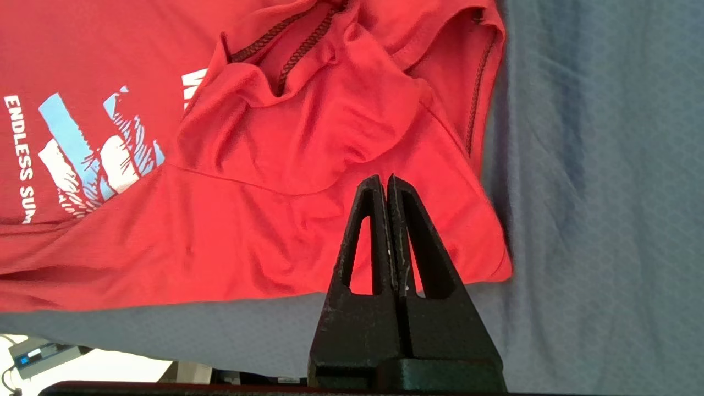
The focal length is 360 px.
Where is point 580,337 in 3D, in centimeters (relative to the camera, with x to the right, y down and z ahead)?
(15.0, 9.0, 23.3)

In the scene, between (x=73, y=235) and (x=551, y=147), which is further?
(x=73, y=235)

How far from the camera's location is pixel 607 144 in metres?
0.210

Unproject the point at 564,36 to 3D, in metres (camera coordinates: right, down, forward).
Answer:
(0.126, -0.099, 0.211)

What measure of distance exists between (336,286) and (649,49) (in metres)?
0.235

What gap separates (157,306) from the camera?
30.1 cm

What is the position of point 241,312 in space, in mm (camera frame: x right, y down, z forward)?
(-91, 90, 286)

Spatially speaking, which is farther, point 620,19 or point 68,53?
point 68,53

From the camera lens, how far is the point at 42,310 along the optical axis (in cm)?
31.7

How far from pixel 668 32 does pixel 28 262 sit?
0.469 m

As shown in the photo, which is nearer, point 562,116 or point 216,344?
point 562,116

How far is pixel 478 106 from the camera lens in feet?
0.753

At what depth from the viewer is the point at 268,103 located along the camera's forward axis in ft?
0.790

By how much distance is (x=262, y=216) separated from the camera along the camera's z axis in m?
0.258

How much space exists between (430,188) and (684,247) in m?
0.155

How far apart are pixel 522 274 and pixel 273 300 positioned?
181 millimetres

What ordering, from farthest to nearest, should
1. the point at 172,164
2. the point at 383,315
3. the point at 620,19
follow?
the point at 172,164
the point at 620,19
the point at 383,315

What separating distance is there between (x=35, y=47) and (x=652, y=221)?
1.507 feet

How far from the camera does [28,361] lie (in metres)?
1.059

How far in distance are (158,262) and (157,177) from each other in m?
0.065

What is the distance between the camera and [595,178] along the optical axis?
0.701 ft

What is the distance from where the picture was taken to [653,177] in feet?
0.685

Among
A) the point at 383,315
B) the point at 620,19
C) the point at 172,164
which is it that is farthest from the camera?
the point at 172,164
